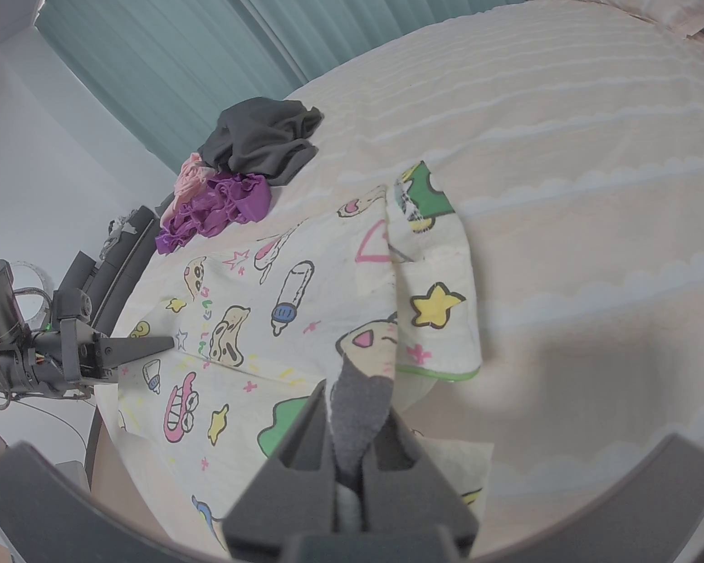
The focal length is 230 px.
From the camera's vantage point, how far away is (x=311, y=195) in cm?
26.0

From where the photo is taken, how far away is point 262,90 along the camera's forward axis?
1.146m

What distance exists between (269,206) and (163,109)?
79.98 inches

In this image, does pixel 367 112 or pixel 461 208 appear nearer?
pixel 461 208

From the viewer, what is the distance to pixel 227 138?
14.00 inches

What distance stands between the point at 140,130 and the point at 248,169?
2312 mm

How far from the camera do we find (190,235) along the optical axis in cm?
43.8

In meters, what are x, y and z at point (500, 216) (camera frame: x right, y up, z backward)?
(0.095, 0.040, -0.132)

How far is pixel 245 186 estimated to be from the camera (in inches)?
12.52

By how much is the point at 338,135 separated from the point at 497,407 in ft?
1.216

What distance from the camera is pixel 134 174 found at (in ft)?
4.774

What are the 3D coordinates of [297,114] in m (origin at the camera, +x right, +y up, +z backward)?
(-0.101, 0.310, -0.368)

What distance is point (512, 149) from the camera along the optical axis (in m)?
0.149

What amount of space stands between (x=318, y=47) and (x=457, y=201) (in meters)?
1.467

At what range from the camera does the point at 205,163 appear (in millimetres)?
416

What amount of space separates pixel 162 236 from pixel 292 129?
381mm

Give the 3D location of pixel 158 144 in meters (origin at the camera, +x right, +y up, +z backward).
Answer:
(-1.738, 1.200, -1.492)

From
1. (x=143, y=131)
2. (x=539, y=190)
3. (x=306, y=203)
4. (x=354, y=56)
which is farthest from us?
(x=143, y=131)

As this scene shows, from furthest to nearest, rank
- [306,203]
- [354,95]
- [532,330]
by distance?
1. [354,95]
2. [306,203]
3. [532,330]

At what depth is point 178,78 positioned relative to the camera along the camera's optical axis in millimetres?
1009

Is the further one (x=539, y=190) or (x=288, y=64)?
(x=288, y=64)

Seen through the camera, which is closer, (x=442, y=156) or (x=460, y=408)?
(x=460, y=408)

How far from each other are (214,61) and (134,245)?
1.524 meters
